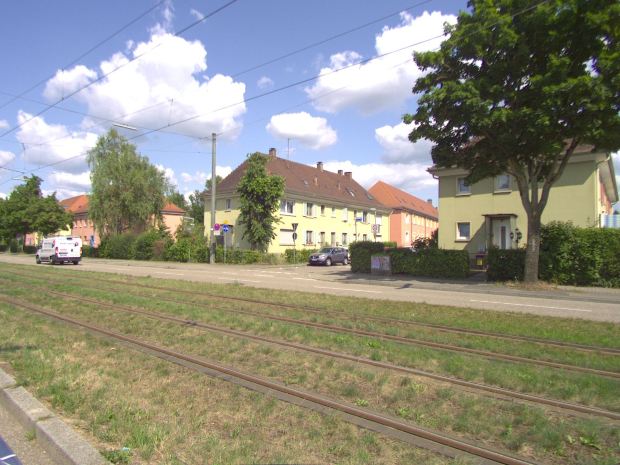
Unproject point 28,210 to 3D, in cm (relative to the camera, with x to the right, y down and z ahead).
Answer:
(-4186, -319, 5463)

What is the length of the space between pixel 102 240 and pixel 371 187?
40.1 m

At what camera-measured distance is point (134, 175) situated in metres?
44.3

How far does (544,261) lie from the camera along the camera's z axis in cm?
1744

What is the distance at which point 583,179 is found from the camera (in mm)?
21375

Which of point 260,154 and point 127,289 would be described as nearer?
point 127,289

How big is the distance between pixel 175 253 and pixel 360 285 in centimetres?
2493

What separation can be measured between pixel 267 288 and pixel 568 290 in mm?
10333

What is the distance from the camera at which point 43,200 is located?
56.1 meters

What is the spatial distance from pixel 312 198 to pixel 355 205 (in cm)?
859

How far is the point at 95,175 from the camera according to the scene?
45.3 meters

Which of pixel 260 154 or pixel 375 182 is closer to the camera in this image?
pixel 260 154

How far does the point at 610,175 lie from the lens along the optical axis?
1133 inches

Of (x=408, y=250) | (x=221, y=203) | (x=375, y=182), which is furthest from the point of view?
(x=375, y=182)

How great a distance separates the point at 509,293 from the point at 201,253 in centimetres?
2553

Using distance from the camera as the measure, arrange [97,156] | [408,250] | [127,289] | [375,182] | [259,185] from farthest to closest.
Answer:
[375,182] → [97,156] → [259,185] → [408,250] → [127,289]

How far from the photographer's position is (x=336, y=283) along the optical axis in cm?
1595

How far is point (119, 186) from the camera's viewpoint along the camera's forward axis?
4447 centimetres

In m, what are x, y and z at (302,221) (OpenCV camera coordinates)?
(-0.75, -1.12, 38.79)

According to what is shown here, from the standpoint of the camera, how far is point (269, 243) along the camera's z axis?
1372 inches

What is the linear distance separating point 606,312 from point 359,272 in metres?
12.4

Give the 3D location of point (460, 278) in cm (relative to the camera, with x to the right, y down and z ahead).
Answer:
(674, 198, 1788)

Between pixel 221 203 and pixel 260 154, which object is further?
pixel 221 203
